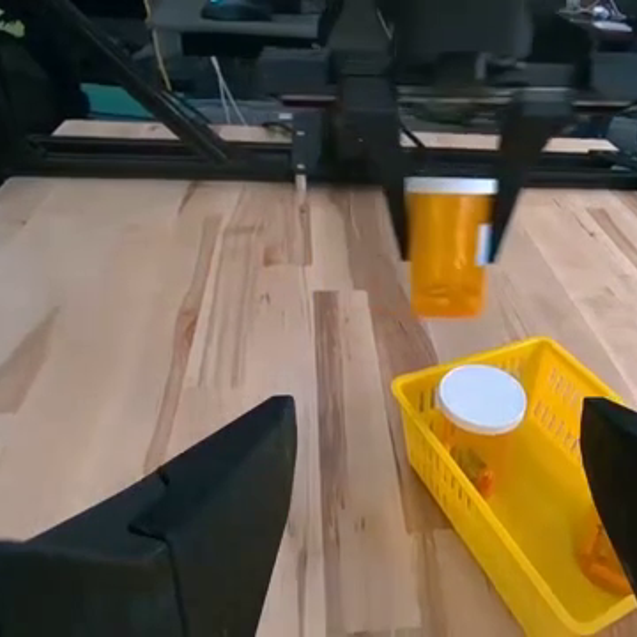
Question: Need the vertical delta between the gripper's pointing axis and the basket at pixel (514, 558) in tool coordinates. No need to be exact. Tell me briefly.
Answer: It's 0.12 m down.

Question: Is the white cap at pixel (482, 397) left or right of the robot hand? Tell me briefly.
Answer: Hmm, right.

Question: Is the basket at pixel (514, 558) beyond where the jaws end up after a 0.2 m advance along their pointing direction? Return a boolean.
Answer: False

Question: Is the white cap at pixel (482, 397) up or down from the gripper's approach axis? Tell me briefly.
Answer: Shift down.

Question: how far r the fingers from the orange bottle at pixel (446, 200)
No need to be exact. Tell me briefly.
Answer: The gap is 0.18 m.

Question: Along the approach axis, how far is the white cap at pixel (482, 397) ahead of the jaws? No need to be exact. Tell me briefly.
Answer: 0.16 m along the approach axis.

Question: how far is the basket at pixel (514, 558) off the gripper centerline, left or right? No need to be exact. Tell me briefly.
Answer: 0.04 m right.

